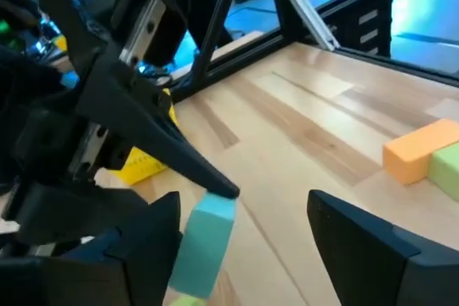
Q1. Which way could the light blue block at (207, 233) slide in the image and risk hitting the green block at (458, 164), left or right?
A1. right

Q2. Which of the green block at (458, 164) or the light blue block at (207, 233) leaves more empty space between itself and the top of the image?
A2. the light blue block

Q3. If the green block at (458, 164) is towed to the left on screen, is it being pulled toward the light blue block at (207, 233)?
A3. yes

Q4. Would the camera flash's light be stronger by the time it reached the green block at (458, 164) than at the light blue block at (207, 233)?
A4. no

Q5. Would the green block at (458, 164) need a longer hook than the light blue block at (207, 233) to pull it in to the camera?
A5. yes

